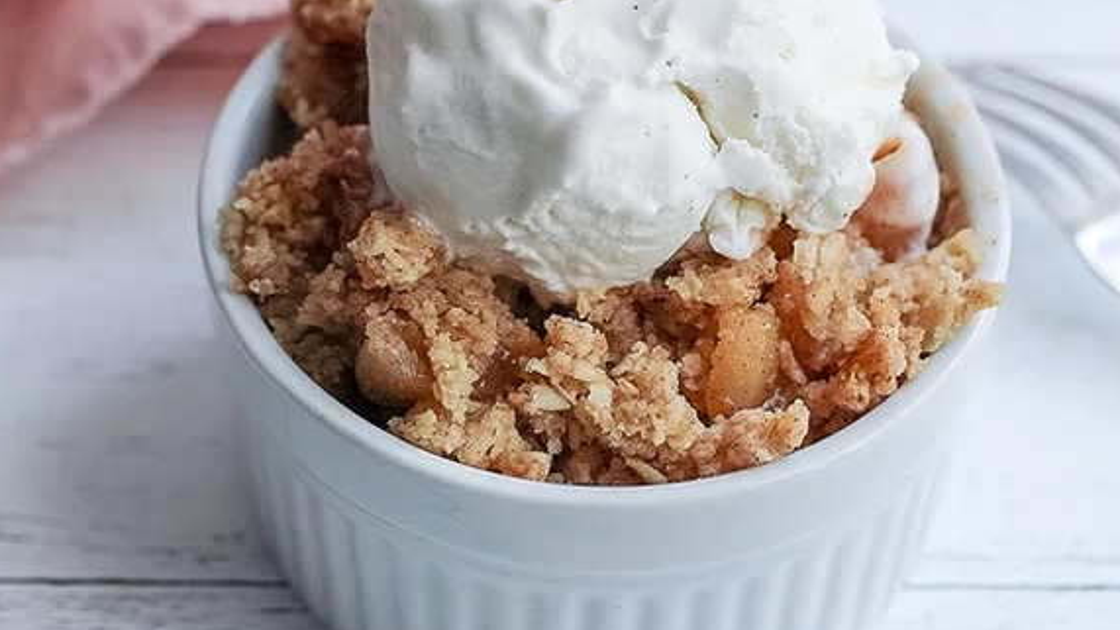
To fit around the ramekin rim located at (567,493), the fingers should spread 0.078 meters.
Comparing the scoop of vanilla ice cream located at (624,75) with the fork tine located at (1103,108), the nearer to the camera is the scoop of vanilla ice cream.
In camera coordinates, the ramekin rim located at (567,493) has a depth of 0.262 meters.
